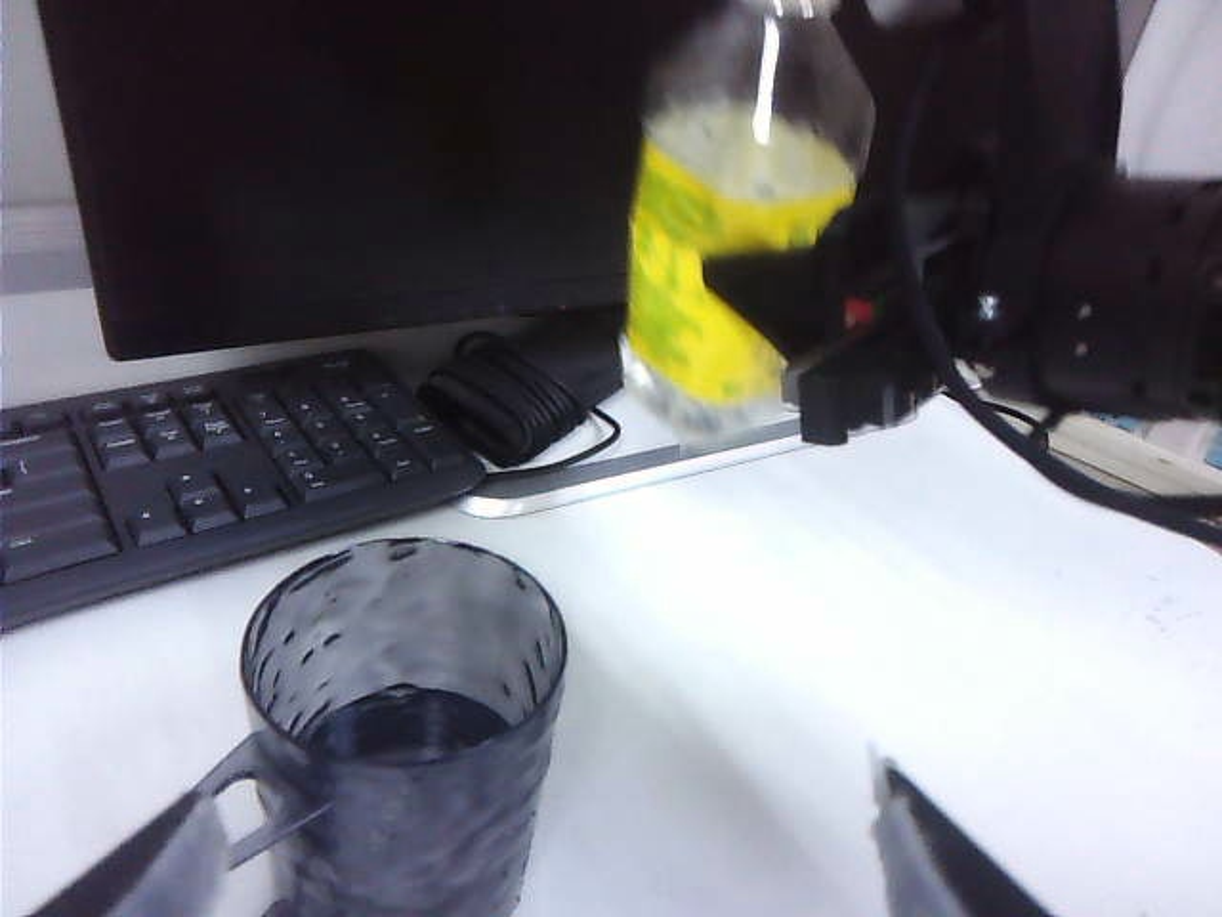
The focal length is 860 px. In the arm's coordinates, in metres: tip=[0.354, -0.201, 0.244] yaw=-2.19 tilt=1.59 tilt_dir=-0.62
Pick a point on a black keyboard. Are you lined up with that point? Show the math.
Black keyboard: pixel (134, 488)
Going straight down, the gripper lands: below the image
Offset right in the image ~ -0.176 m
Offset up in the image ~ 0.235 m
Image right, in the arm's axes = (cos(yaw), sin(yaw)) = (cos(-2.19), sin(-2.19)) = (-0.580, -0.814)
Image up, in the arm's axes = (-sin(yaw), cos(yaw)) = (0.814, -0.580)
Move = offset right * image right + offset up * image up = -0.176 * (-0.580, -0.814) + 0.235 * (0.814, -0.580) = (0.293, 0.007) m
New position = tip + move = (0.354, -0.201) + (0.293, 0.007) = (0.647, -0.194) m
Distance to move = sqrt(0.293**2 + 0.007**2) = 0.293 m
Lined up (within 0.02 m)? 0.293 >= 0.02, so no
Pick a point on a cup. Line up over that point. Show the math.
Cup: pixel (405, 660)
Going straight down, the gripper lands: below the image
Offset right in the image ~ -0.045 m
Offset up in the image ~ 0.134 m
Image right, in the arm's axes = (cos(yaw), sin(yaw)) = (cos(-2.19), sin(-2.19)) = (-0.580, -0.814)
Image up, in the arm's axes = (-sin(yaw), cos(yaw)) = (0.814, -0.580)
Move = offset right * image right + offset up * image up = -0.045 * (-0.580, -0.814) + 0.134 * (0.814, -0.580) = (0.135, -0.041) m
New position = tip + move = (0.354, -0.201) + (0.135, -0.041) = (0.489, -0.242) m
Distance to move = sqrt(0.135**2 + (-0.041)**2) = 0.141 m
Lined up before the move (within 0.02 m)? 0.141 >= 0.02, so no
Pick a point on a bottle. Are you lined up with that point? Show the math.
Bottle: pixel (760, 106)
Going straight down, the gripper lands: below the image
Offset right in the image ~ 0.039 m
Offset up in the image ~ 0.205 m
Image right, in the arm's axes = (cos(yaw), sin(yaw)) = (cos(-2.19), sin(-2.19)) = (-0.580, -0.814)
Image up, in the arm's axes = (-sin(yaw), cos(yaw)) = (0.814, -0.580)
Move = offset right * image right + offset up * image up = 0.039 * (-0.580, -0.814) + 0.205 * (0.814, -0.580) = (0.144, -0.151) m
New position = tip + move = (0.354, -0.201) + (0.144, -0.151) = (0.498, -0.352) m
Distance to move = sqrt(0.144**2 + (-0.151)**2) = 0.209 m
Lined up (within 0.02 m)? 0.209 >= 0.02, so no
